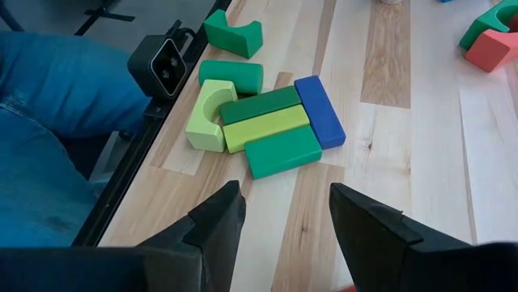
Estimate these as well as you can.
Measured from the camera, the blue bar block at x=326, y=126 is 22.8 cm away.
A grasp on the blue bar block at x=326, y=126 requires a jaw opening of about 2.4 cm.
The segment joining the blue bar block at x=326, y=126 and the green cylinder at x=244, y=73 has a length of 9.4 cm.
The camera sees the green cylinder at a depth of 25.3 cm.
